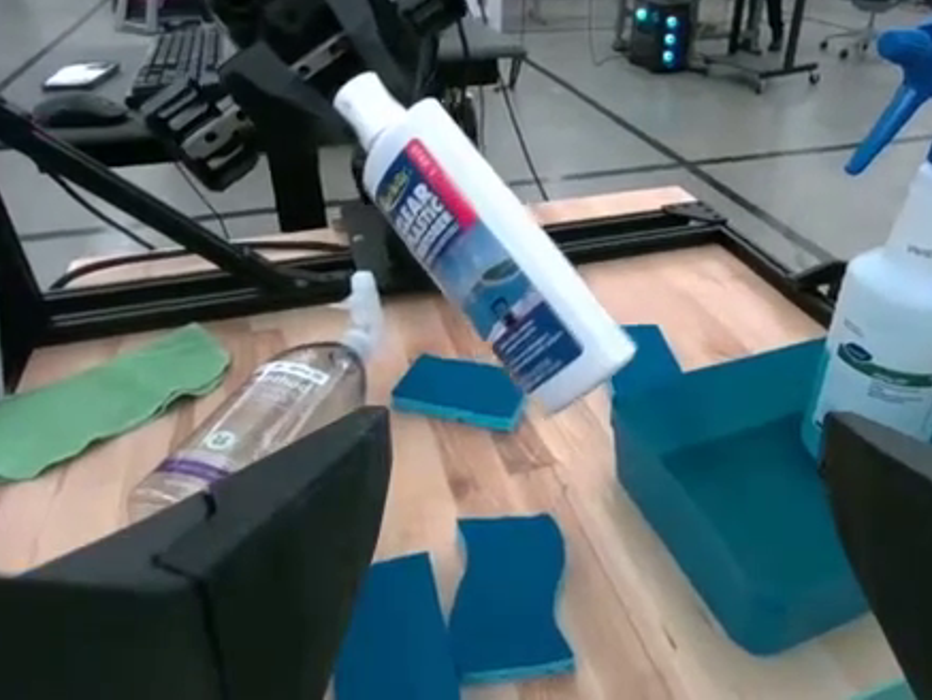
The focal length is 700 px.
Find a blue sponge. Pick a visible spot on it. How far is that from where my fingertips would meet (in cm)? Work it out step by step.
Where the fingertips would meet: at (612, 434), depth ≈ 10.9 cm
Blue sponge: at (508, 639), depth ≈ 38.9 cm
Forward = object depth - fingertip depth = 38.9 - 10.9 = 28.0 cm
Right of the fingertips ≈ -3.1 cm
Down from the fingertips ≈ 16.3 cm
Total distance = √(forward² + right² + down²) = √(28.0² + (-3.1)² + 16.3²) = 32.5 cm
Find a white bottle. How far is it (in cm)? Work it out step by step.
Position in the image: (504, 274)
Edges: (348, 82), (594, 387)
Size in pixels = √((594 - 348)² + (387 - 82)²) = 392 px
True size ≈ 17.9 cm
Distance = focal length · true size / size in pixels = 700 · 17.9 / 392 = 32.0 cm
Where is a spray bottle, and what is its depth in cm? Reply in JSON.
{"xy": [916, 295], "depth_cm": 42.5}
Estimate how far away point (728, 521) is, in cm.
47.8
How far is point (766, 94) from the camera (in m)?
4.77
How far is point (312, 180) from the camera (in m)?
1.16
